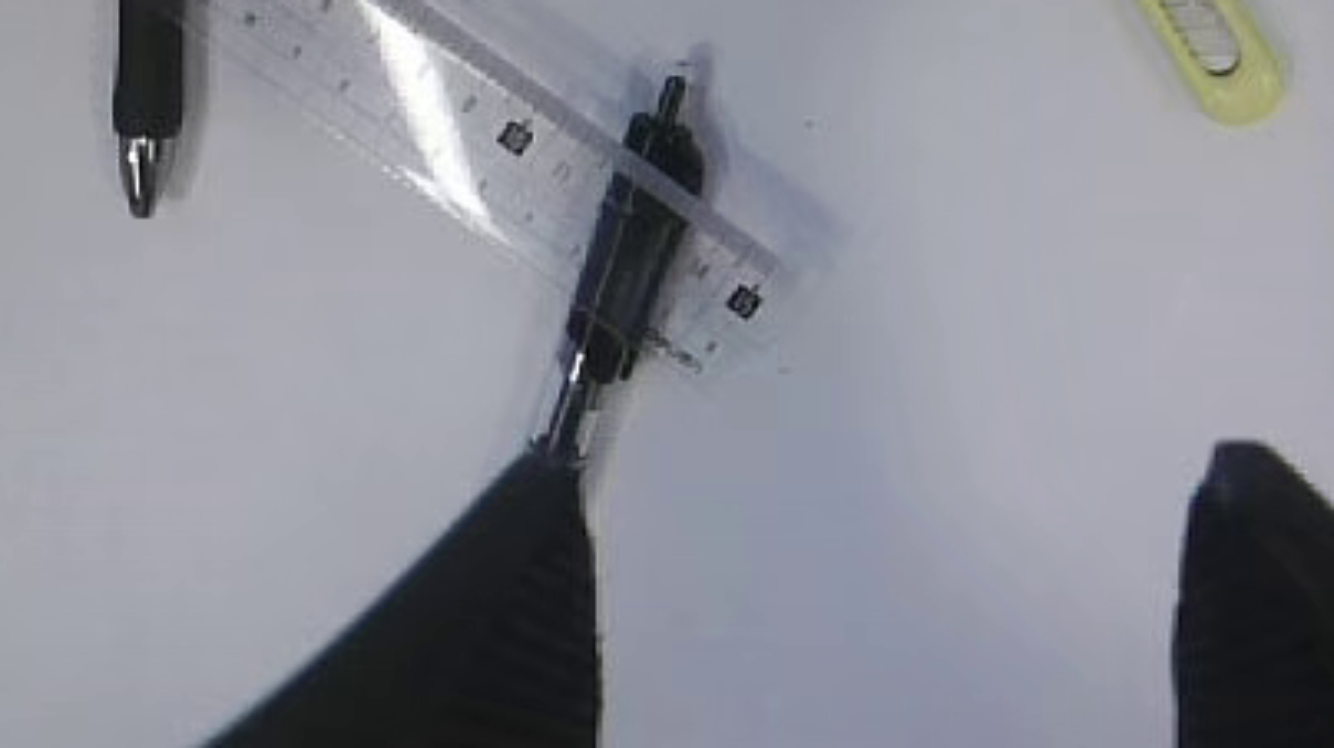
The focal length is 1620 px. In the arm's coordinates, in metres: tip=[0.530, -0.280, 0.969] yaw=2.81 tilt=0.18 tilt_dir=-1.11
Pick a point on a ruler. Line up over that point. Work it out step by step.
Ruler: pixel (388, 64)
Where the gripper would land: (978, 9)
Error right in the image ≈ -0.103 m
Error up in the image ≈ -0.010 m
Image right, in the arm's axes = (cos(yaw), sin(yaw)) = (cos(2.81), sin(2.81)) = (-0.946, 0.326)
Image up, in the arm's axes = (-sin(yaw), cos(yaw)) = (-0.326, -0.946)
Move = error right × image right + error up × image up = -0.103 × (-0.946, 0.326) + (-0.010) × (-0.326, -0.946) = (0.101, -0.024) m
New position = tip + move = (0.530, -0.280) + (0.101, -0.024) = (0.631, -0.304) m
Distance to move = √(0.101² + (-0.024)²) = 0.104 m
Already lined up (within 0.02 m)? 0.104 ≥ 0.02, so no
